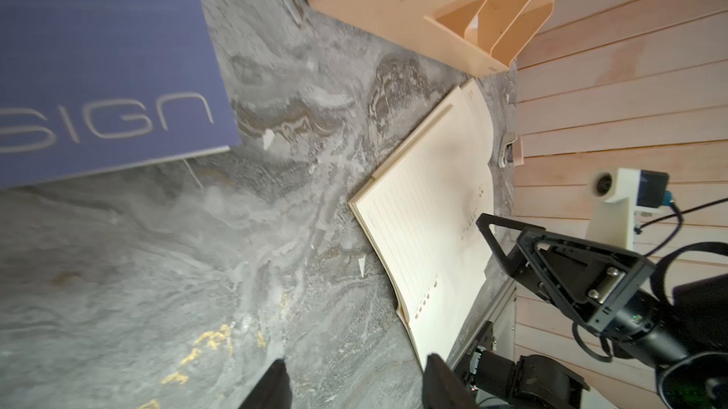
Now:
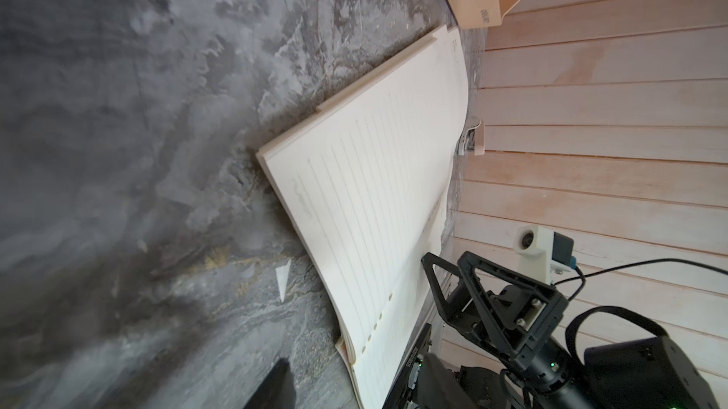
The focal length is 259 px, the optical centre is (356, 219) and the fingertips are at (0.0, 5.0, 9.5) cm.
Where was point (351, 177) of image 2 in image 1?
[394, 207]
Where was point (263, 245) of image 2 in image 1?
[352, 247]
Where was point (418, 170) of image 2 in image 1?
[446, 193]
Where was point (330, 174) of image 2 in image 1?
[382, 208]
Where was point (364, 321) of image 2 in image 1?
[414, 297]
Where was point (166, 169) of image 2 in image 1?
[318, 217]
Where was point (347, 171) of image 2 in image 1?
[394, 205]
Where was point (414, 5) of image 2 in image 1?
[429, 89]
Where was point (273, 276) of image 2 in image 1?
[357, 263]
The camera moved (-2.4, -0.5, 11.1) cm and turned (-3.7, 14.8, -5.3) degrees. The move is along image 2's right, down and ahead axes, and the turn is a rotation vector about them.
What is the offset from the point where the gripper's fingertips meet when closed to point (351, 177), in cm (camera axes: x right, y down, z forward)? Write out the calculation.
Match in image 1: (394, 207)
Lens distortion: small
Without the rotation = (394, 207) rotated by (3.7, -14.8, 5.3) degrees = (329, 191)
Shift in x = 329 - 351 = -22 px
Pixels from centre = 329 - 356 = -27 px
Depth = (focal length × move right - pixels from centre × move ahead) / shift = (259 × (-2.4) - (-27) × 11.1) / (-22) = (-621.6 - (-299.7)) / (-22) = -321.9 / (-22) = 14.6 cm
Right of the camera ≈ -0.3 cm
Down from the camera ≈ -2.2 cm
From the fingertips = (right, down, depth) - fingertips = (-0.3, -2.2, 14.6) - (0.0, 5.0, 9.5) = (-0.3, -7.2, 5.1) cm
Would the fingertips close on that exact spot? no
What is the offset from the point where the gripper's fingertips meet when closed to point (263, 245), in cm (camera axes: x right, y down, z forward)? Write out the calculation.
Match in image 1: (352, 247)
Lens distortion: small
Without the rotation = (352, 247) rotated by (3.7, -14.8, 5.3) degrees = (282, 227)
Shift in x = 282 - 263 = 19 px
Pixels from centre = 282 - 356 = -74 px
Depth = (focal length × move right - pixels from centre × move ahead) / shift = (259 × (-2.4) - (-74) × 11.1) / 19 = (-621.6 - (-821.4)) / 19 = 199.8 / 19 = 10.5 cm
Right of the camera = (x - centre x) × depth / focal length = (263 - 356) × 10.5 / 259 = -3.8 cm
Down from the camera = (y - centre y) × depth / focal length = (245 - 219) × 10.5 / 259 = 1.1 cm
From the fingertips = (right, down, depth) - fingertips = (-3.8, 1.1, 10.5) - (0.0, 5.0, 9.5) = (-3.8, -3.9, 1.0) cm
Would the fingertips close on that exact spot? no
